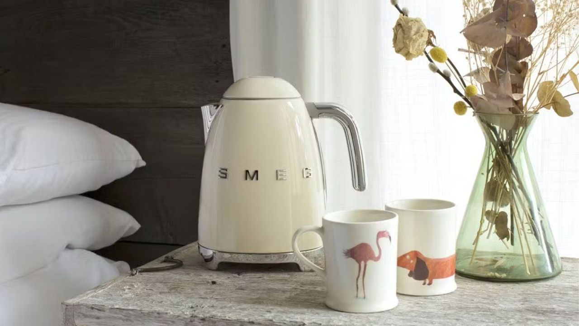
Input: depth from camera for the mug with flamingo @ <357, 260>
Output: About 1.11 meters.
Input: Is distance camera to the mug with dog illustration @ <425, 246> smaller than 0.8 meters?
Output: No.
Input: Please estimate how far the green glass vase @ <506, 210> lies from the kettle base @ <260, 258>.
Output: About 0.31 meters.
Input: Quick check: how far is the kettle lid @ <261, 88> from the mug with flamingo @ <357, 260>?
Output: About 0.28 meters.
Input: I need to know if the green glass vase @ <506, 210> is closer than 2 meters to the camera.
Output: Yes.
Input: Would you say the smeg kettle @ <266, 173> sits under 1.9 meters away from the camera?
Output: Yes.
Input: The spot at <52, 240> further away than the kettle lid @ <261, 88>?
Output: Yes.
